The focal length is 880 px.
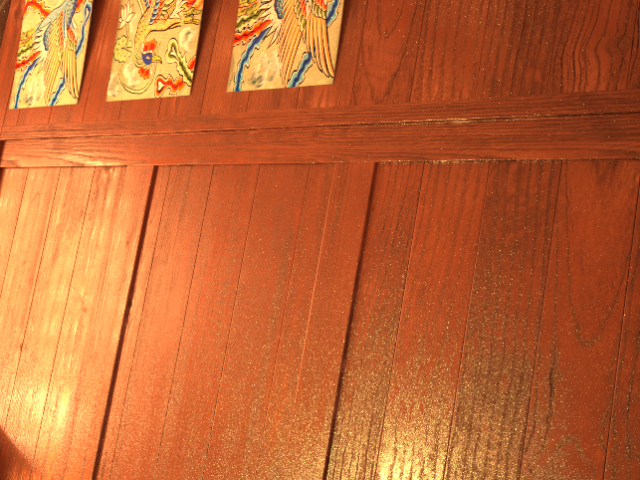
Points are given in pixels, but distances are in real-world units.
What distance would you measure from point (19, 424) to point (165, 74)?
3.94ft

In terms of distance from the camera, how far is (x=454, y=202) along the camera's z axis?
2078mm

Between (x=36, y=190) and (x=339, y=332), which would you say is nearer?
(x=339, y=332)

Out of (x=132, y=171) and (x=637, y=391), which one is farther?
(x=132, y=171)

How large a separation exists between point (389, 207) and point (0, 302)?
1.54 meters

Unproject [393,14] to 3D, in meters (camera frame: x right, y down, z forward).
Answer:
(0.19, -0.58, 2.28)

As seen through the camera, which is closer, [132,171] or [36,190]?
[132,171]

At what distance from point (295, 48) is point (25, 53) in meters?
1.25

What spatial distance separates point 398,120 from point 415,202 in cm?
22

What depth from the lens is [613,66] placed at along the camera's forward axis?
1896mm

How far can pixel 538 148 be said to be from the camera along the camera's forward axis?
197 cm

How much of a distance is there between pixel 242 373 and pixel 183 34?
3.54 ft

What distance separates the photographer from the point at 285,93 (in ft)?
8.02

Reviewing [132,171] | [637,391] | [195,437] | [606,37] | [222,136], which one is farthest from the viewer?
[132,171]

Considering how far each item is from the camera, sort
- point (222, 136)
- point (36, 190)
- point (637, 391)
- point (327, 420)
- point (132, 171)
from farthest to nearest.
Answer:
point (36, 190) → point (132, 171) → point (222, 136) → point (327, 420) → point (637, 391)

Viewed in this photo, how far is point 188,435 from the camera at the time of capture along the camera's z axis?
2.39 meters

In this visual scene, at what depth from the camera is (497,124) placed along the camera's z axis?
2046 mm

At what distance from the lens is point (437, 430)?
1.97 m

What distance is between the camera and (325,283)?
7.31 feet

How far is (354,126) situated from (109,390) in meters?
1.07

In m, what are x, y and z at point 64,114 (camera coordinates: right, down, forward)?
(-0.86, -0.42, 3.01)

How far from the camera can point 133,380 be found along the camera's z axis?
2564 millimetres

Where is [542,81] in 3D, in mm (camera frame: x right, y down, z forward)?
(505, -359, 1988)
